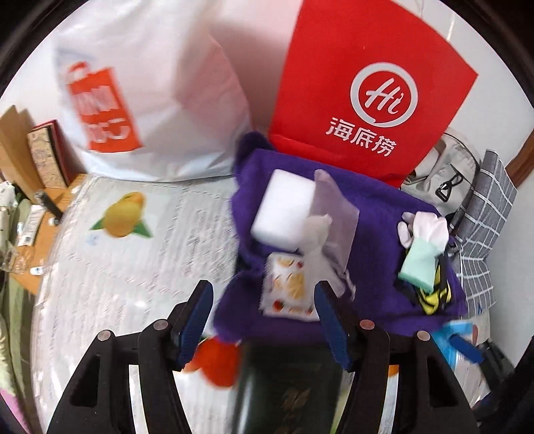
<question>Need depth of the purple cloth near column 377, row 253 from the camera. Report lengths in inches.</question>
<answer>9.5 inches</answer>
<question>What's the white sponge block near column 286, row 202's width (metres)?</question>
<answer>0.048 metres</answer>
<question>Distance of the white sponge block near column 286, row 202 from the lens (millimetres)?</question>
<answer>208 millimetres</answer>
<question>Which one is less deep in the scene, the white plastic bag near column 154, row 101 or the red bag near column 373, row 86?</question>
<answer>the white plastic bag</answer>
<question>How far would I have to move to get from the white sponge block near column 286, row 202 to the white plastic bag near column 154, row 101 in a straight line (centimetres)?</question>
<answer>15.6 centimetres</answer>
